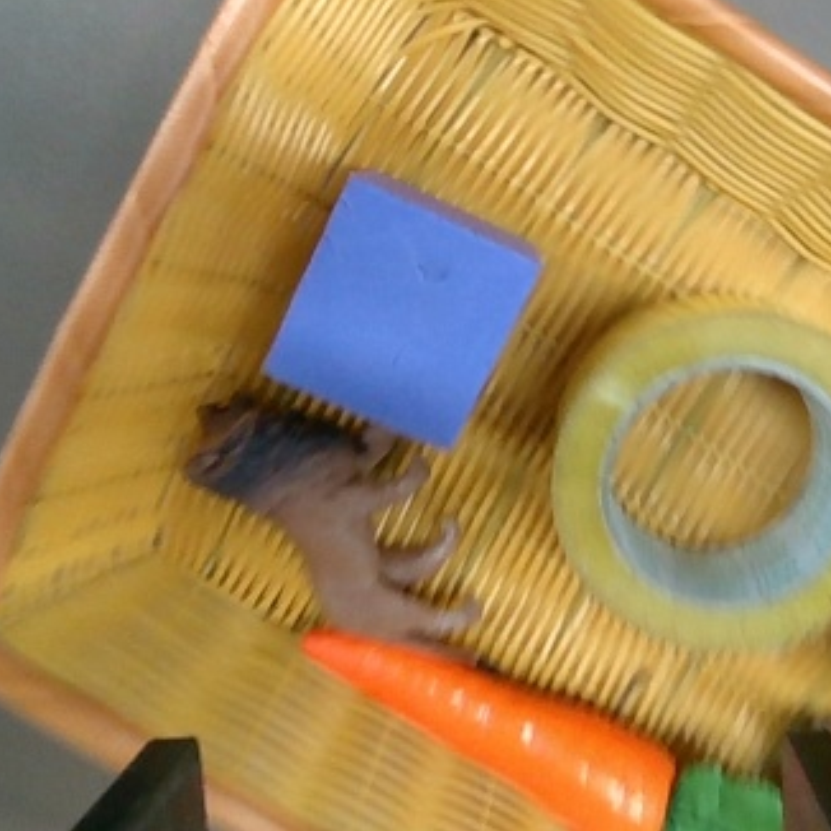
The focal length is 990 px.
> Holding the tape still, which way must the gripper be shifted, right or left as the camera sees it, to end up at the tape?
right
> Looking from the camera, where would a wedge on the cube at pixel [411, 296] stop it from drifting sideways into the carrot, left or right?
right
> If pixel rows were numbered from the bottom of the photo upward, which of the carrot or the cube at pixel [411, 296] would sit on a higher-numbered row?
the cube
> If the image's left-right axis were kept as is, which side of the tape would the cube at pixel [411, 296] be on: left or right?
left
